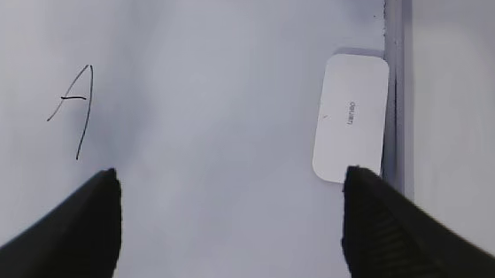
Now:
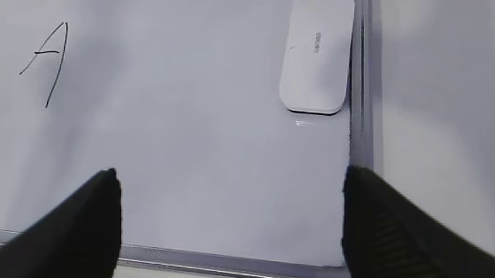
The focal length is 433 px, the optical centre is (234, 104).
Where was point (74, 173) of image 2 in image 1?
hidden
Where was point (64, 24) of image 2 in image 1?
[88, 67]
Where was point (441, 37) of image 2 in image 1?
[474, 102]
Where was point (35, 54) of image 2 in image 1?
[62, 99]
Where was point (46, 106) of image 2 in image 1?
[77, 157]
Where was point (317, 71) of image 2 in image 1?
[351, 144]
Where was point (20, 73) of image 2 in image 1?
[48, 119]
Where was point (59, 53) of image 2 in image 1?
[86, 100]
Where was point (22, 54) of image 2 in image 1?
[49, 99]
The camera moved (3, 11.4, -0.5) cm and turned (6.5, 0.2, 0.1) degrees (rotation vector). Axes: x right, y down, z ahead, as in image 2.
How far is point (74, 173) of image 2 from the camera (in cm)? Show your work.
Match in image 1: hidden, so can't triangulate
Depth by eye ≈ 44.6 cm
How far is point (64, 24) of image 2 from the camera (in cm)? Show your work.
Match in image 1: (88, 67)
Lens distortion: small
With the camera's turn undone = (88, 67) rotated by (-6.5, -0.2, -0.1) degrees = (87, 116)
Disparity in y = 116 - 24 = 92 px
Pixels from centre = 116 - 104 = 12 px
Depth = (focal length × move down - pixels from centre × move ahead) / disparity = (433 × 11.4 - 12 × (-0.5)) / 92 = (4936.2 - (-6)) / 92 = 4942.2 / 92 = 53.7 cm
